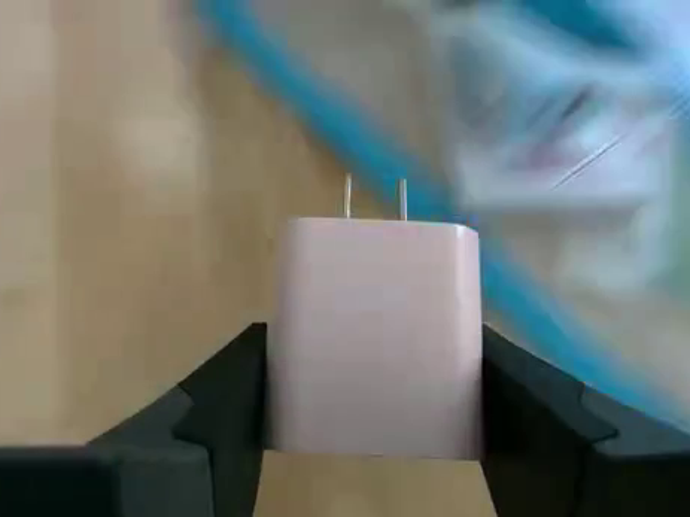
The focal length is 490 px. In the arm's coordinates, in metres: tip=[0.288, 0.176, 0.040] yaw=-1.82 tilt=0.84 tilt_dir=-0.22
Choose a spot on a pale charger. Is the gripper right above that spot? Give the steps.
Pale charger: pixel (376, 335)
Where the gripper would land: (380, 351)
Error right in the image ≈ -0.002 m
Error up in the image ≈ -0.005 m (as if seen from straight overhead; perspective puts the point's pixel above the landing spot)
Image right, in the arm's axes = (cos(yaw), sin(yaw)) = (cos(-1.82), sin(-1.82)) = (-0.247, -0.969)
Image up, in the arm's axes = (-sin(yaw), cos(yaw)) = (0.969, -0.247)
Move = error right × image right + error up × image up = -0.002 × (-0.247, -0.969) + (-0.005) × (0.969, -0.247) = (-0.004, 0.003) m
Target = tip + move = (0.288, 0.176) + (-0.004, 0.003) = (0.284, 0.179) m
Length of the move = √((-0.004)² + 0.003²) = 0.005 m
Lined up (within 0.02 m)? 0.005 < 0.02, so yes
